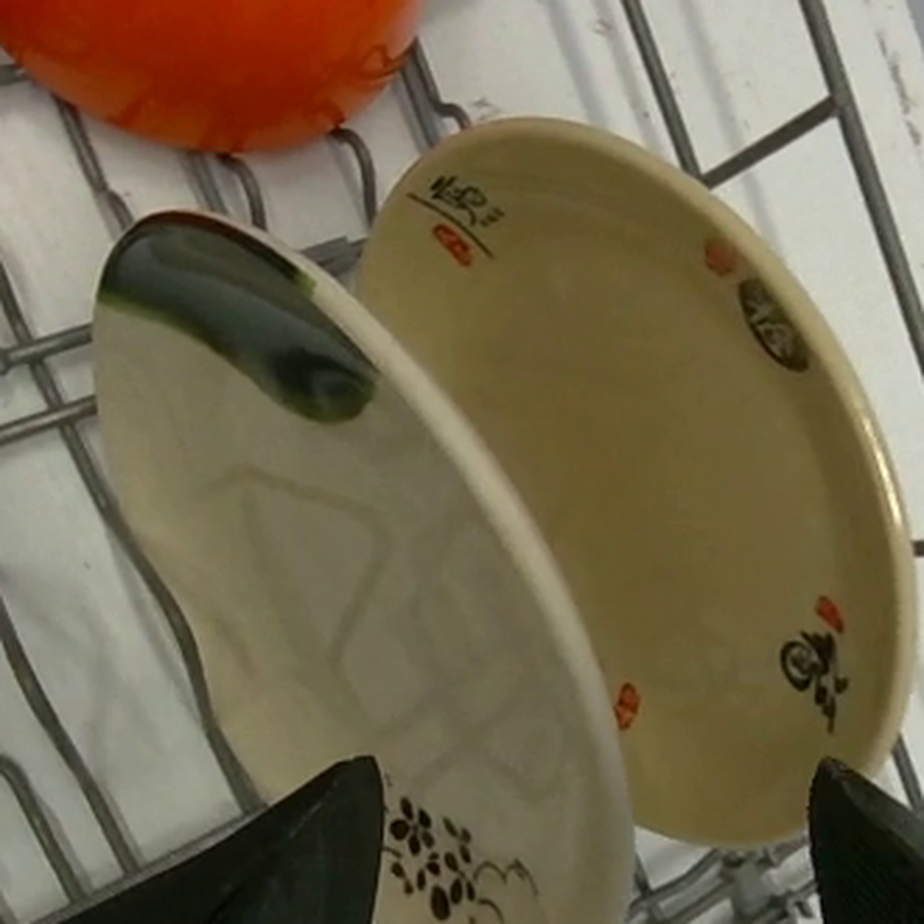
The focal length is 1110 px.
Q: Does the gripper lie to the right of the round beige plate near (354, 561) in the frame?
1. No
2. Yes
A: 2
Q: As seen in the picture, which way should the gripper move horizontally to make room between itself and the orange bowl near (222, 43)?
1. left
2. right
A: 2
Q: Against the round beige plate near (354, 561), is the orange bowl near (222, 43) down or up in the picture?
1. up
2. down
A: 1
